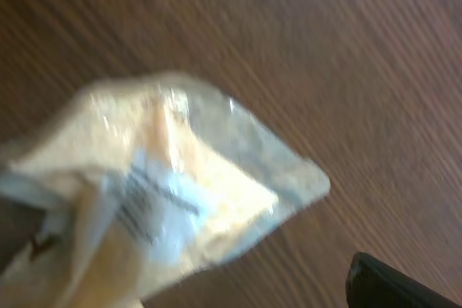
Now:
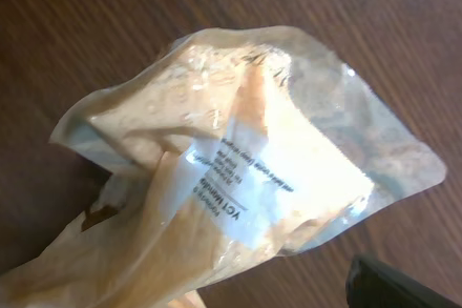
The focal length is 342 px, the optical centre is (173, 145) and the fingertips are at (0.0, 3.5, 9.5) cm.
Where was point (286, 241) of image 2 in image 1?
[205, 255]
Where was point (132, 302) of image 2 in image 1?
out of view
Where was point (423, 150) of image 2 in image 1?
[309, 167]
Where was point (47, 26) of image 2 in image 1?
out of view
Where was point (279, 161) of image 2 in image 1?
[185, 188]
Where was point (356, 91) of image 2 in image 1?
[245, 123]
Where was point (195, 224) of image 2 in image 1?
[121, 249]
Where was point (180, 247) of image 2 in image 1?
[111, 270]
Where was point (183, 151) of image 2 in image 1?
[98, 187]
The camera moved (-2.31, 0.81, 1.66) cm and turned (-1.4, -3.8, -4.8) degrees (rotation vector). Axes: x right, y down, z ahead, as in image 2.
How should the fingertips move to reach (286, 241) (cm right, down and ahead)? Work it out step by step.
Match in image 1: (205, 255)
Lens distortion: small
Without the rotation = (205, 255) rotated by (1.4, 3.8, 4.8) degrees = (219, 250)
Disparity in x = 219 - 286 = -67 px
Pixels from centre = 219 - 173 = 46 px
Depth = (focal length * move right - pixels from centre * move ahead) / disparity = (342 * (-2.31) - 46 * 1.66) / (-67) = (-790.02 - 76.36) / (-67) = -866.38 / (-67) = 12.9 cm
Right of the camera = (x - centre x) * depth / focal length = (286 - 173) * 12.9 / 342 = 4.3 cm
Down from the camera = (y - centre y) * depth / focal length = (241 - 145) * 12.9 / 342 = 3.6 cm
From the fingertips = (right, down, depth) - fingertips = (4.3, 3.6, 12.9) - (0.0, 3.5, 9.5) = (4.3, 0.1, 3.4) cm
Between the fingers? no
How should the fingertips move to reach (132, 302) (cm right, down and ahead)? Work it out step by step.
Match in image 1: out of view, so can't triangulate
Depth by eye: about 12.6 cm
Right of the camera = (x - centre x) * depth / focal length = (132 - 173) * 12.6 / 342 = -1.5 cm
Down from the camera = (y - centre y) * depth / focal length = (302 - 145) * 12.6 / 342 = 5.8 cm
From the fingertips = (right, down, depth) - fingertips = (-1.5, 5.8, 12.6) - (0.0, 3.5, 9.5) = (-1.5, 2.3, 3.1) cm
Between the fingers? no
